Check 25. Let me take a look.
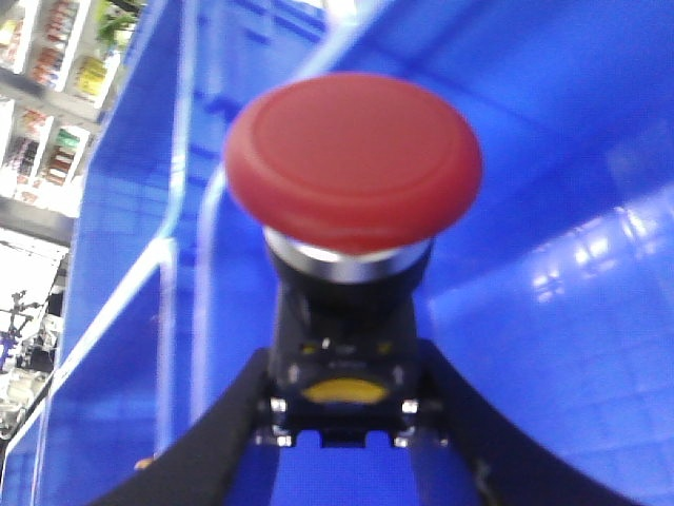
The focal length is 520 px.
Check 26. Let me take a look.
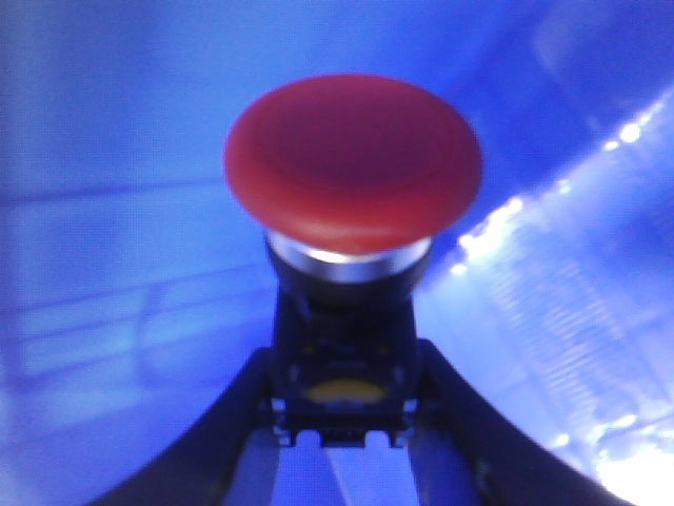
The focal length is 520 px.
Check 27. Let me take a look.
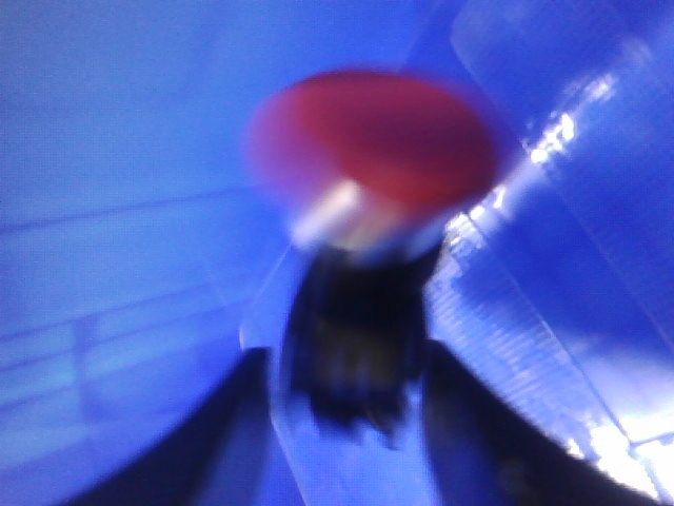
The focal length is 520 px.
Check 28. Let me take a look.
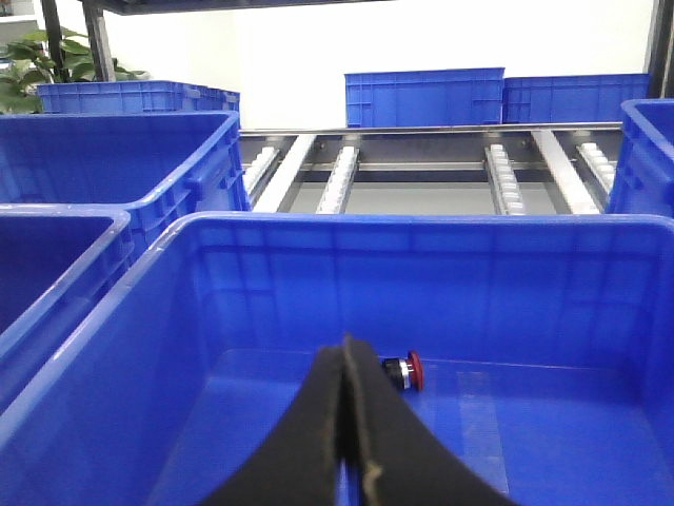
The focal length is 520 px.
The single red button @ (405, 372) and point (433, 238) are 12.6 cm apart.
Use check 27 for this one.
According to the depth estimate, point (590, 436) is 13.5 cm from the camera.
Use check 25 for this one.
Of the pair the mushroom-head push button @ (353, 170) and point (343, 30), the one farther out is point (343, 30).
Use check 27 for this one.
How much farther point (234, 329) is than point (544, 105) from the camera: 14.5 cm.
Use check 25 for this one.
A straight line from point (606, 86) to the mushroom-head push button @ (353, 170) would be 22.5 cm long.
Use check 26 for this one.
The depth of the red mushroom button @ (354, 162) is 7.2 cm.
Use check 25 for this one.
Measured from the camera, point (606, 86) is 24.6 cm away.
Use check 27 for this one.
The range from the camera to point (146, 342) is 23.8 cm.
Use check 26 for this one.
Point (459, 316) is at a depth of 19.2 cm.
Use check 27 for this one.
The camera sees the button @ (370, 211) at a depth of 10.9 cm.
